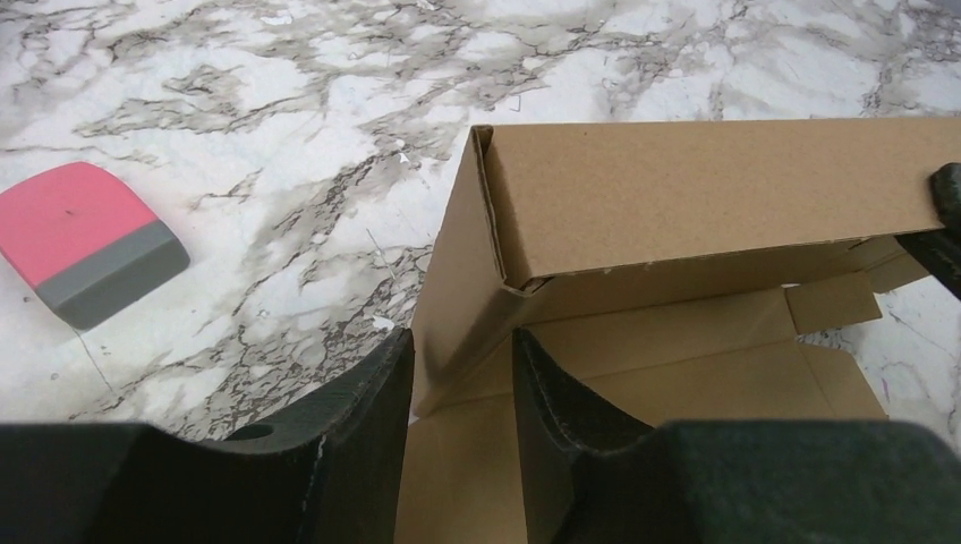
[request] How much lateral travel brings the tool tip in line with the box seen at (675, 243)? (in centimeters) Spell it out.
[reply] four centimetres to the right
